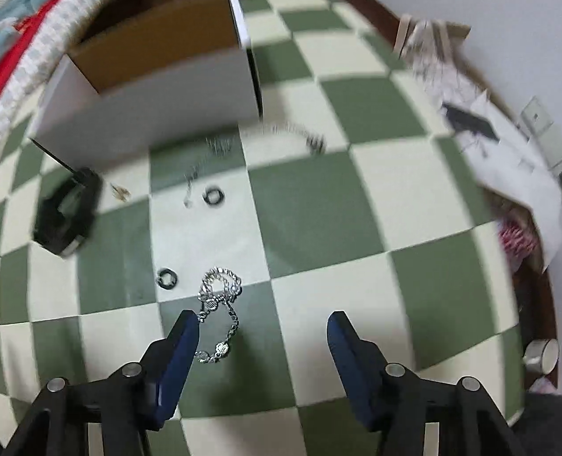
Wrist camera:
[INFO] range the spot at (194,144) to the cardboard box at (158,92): 56 millimeters.
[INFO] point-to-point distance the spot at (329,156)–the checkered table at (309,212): 47 millimeters.
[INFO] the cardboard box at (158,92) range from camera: 154 millimeters.
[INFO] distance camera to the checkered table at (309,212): 178 millimeters.
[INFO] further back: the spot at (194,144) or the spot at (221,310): The spot at (194,144).
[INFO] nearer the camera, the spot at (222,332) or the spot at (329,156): The spot at (222,332).
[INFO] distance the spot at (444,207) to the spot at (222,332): 177 millimeters.
